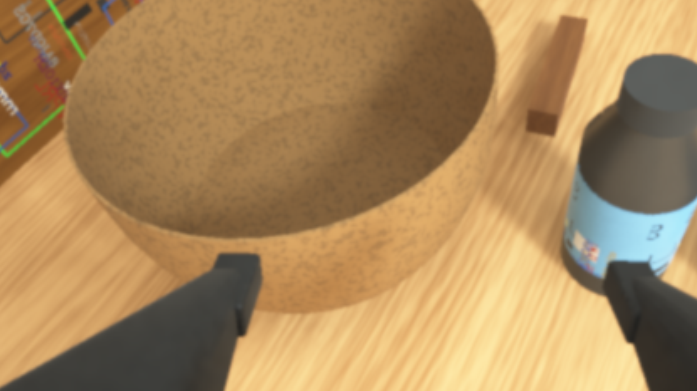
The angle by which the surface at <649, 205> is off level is 90 deg.
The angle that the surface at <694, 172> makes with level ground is 61 deg.
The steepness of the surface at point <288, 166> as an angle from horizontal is 0 deg.
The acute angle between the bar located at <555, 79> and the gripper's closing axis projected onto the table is 70 deg.
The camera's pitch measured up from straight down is 39 deg.
